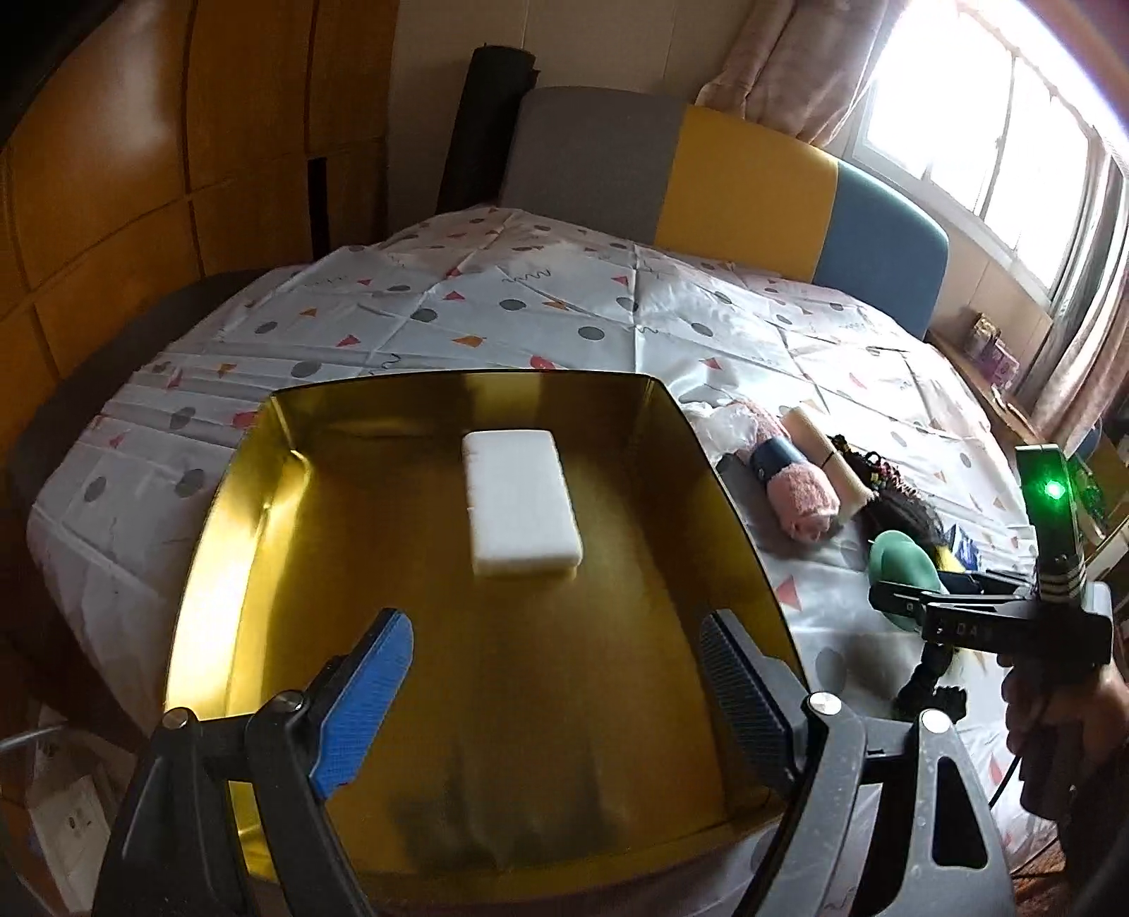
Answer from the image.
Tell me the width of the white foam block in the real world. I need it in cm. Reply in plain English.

About 5.8 cm across.

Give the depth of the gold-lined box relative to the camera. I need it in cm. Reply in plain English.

Maybe 19.6 cm.

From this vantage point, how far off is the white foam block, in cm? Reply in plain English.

It's about 23.3 cm away.

